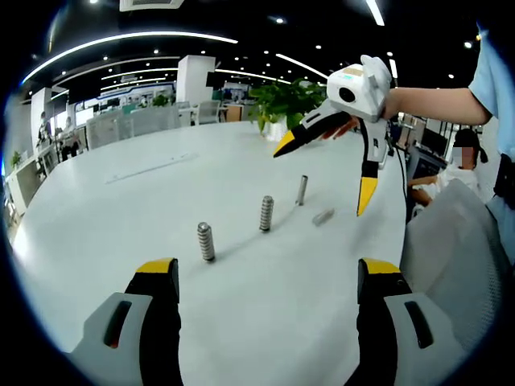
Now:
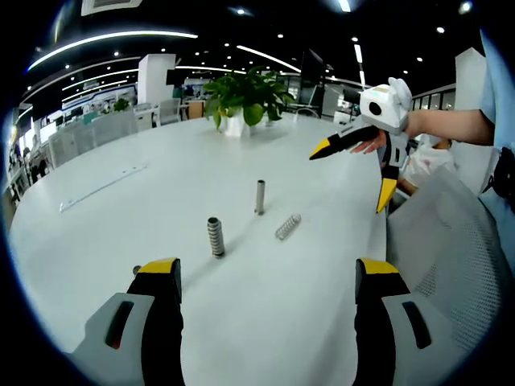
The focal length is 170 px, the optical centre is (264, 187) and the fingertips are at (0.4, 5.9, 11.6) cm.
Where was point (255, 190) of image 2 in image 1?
[298, 183]
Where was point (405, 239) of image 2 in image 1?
[420, 243]
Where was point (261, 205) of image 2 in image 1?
[302, 197]
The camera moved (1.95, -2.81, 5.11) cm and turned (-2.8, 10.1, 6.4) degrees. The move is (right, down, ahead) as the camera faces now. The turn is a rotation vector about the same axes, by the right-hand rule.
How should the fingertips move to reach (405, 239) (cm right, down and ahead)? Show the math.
In image 1: (420, 243)
Lens distortion: too large to triangulate
Depth by eye ≈ 19.4 cm
Right of the camera ≈ 22.9 cm
Down from the camera ≈ 8.3 cm
From the fingertips = (right, down, depth) − fingertips = (22.9, 8.3, 19.4) − (0.4, 5.9, 11.6) = (22.5, 2.4, 7.8) cm
Between the fingers? no
